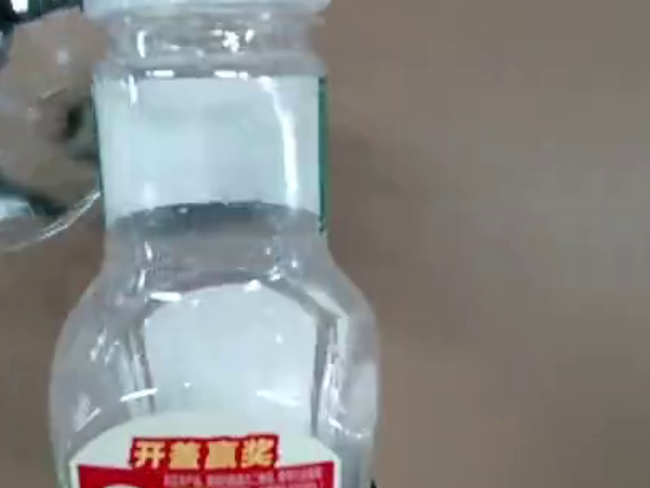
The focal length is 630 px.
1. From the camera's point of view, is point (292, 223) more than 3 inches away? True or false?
True.
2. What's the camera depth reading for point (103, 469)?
3.6 inches.
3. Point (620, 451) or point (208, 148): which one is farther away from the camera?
Point (620, 451).
